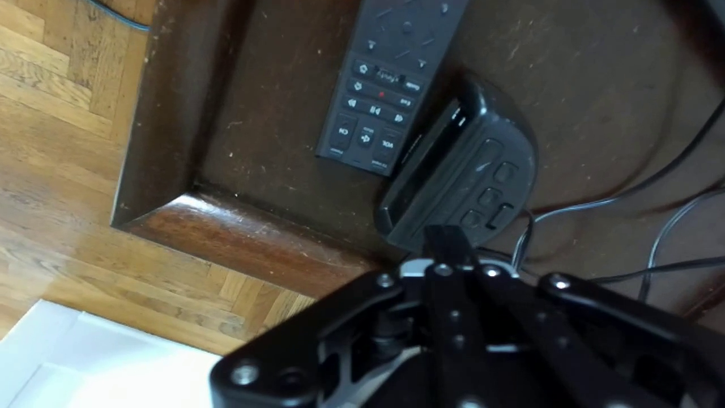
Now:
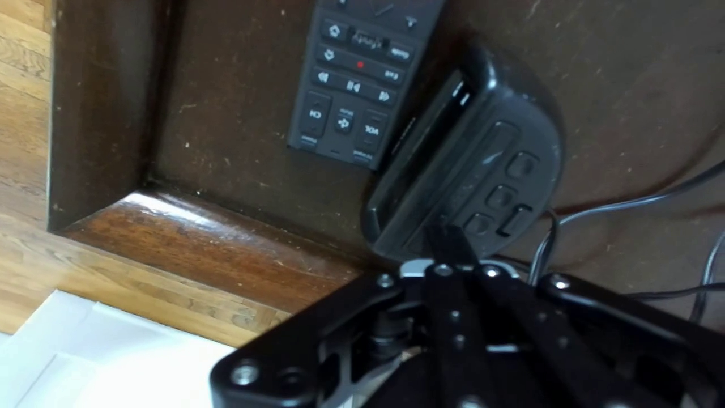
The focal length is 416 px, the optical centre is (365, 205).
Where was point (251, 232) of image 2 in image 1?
[280, 228]
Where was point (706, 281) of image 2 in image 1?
[650, 265]
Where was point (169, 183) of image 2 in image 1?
[212, 187]
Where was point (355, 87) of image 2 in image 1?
[377, 111]
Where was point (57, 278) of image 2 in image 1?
[42, 287]
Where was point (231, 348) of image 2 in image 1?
[218, 356]
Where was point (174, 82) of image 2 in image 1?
[226, 104]
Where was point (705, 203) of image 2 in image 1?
[648, 205]
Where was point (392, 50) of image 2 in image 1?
[406, 83]
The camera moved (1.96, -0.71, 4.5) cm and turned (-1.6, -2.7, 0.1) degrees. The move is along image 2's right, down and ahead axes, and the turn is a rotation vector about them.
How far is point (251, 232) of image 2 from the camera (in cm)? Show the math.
Same point in image 1: (280, 228)
Lens distortion: small
Without the rotation = (280, 228) rotated by (1.6, 2.7, -0.1) degrees = (300, 216)
Shift in x = 300 - 251 = 49 px
Pixels from centre = 300 - 365 = -65 px
Depth = (focal length × move right - pixels from centre × move ahead) / shift = (416 × 1.96 - (-65) × 4.5) / 49 = (815.36 - (-292.5)) / 49 = 1107.86 / 49 = 22.6 cm
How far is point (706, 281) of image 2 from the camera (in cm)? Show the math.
Same point in image 1: (650, 265)
Lens distortion: small
Without the rotation = (650, 265) rotated by (1.6, 2.7, -0.1) degrees = (679, 255)
Shift in x = 679 - 706 = -27 px
Pixels from centre = 679 - 365 = 314 px
Depth = (focal length × move right - pixels from centre × move ahead) / shift = (416 × 1.96 - 314 × 4.5) / (-27) = (815.36 - 1413) / (-27) = -597.64 / (-27) = 22.1 cm
